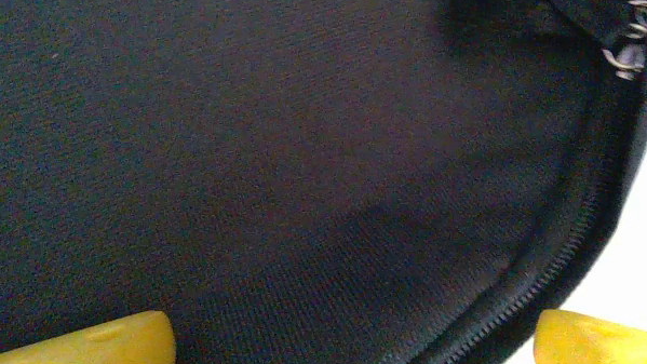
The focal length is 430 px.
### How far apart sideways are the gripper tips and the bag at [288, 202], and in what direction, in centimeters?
Left by 2 centimeters.

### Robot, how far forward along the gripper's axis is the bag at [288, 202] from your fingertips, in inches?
2 inches.

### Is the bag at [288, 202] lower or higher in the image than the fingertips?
Higher.

